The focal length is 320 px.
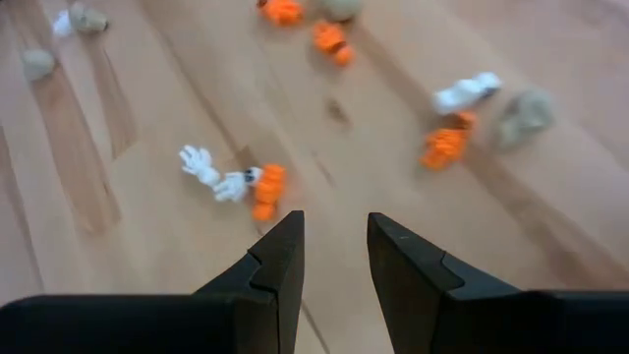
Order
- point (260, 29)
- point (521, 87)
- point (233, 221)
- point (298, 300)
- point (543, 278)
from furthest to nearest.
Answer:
point (260, 29) → point (233, 221) → point (521, 87) → point (543, 278) → point (298, 300)

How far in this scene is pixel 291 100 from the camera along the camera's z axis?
21.3 centimetres

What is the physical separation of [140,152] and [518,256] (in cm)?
25.7

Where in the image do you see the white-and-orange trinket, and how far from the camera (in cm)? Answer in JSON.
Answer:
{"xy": [241, 184], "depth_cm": 20.0}

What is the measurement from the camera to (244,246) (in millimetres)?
201

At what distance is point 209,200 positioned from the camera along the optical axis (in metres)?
0.22

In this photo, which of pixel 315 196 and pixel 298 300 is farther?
pixel 315 196

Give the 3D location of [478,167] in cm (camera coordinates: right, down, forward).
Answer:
(8.9, -0.4, 16.9)

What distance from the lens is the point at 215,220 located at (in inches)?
8.30

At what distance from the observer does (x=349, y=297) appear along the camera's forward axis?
0.17 metres

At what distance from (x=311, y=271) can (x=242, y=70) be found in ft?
0.49

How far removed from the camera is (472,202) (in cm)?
16.6

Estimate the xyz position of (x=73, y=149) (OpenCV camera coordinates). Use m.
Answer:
(-0.202, -0.021, 0.268)

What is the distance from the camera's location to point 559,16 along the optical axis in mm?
172

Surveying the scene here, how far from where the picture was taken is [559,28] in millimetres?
171

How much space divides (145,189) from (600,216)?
0.895 ft

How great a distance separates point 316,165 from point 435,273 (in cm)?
13.7

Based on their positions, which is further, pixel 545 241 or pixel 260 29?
pixel 260 29
